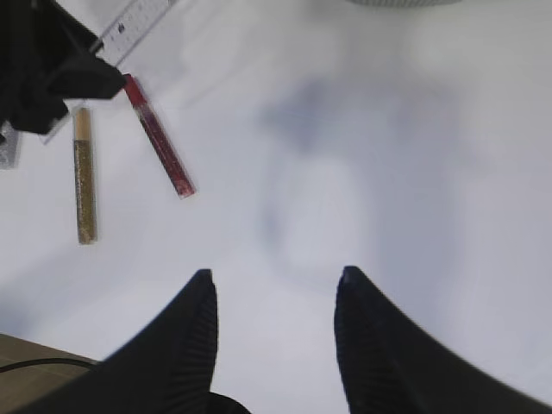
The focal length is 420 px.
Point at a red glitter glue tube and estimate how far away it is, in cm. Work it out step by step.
Pixel: (167, 155)
Edges: (125, 74), (188, 196)
Span in pixels = √((188 - 125)² + (196 - 74)²) = 137 px
True span ≈ 13.0 cm
Distance = focal length · true span / span in pixels = 420 · 13.0 / 137 = 39.9 cm
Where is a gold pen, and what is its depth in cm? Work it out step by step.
Pixel: (83, 131)
Edges: (80, 110), (87, 244)
Span in pixels = √((87 - 80)² + (244 - 110)²) = 134 px
True span ≈ 12.7 cm
Distance = focal length · true span / span in pixels = 420 · 12.7 / 134 = 39.8 cm
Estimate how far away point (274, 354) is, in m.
0.376
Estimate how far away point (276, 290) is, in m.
0.379
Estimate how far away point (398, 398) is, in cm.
6.7
